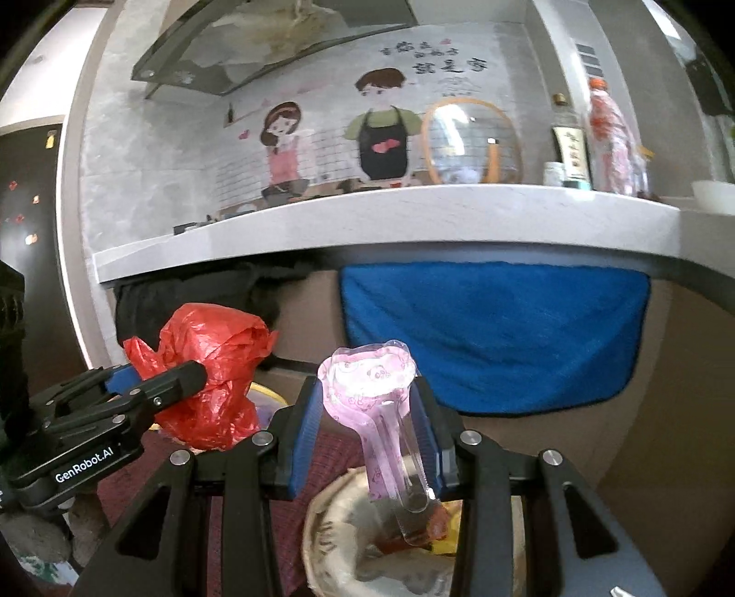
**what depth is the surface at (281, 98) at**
827 mm

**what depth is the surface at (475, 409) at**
300 mm

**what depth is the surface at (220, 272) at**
386 mm

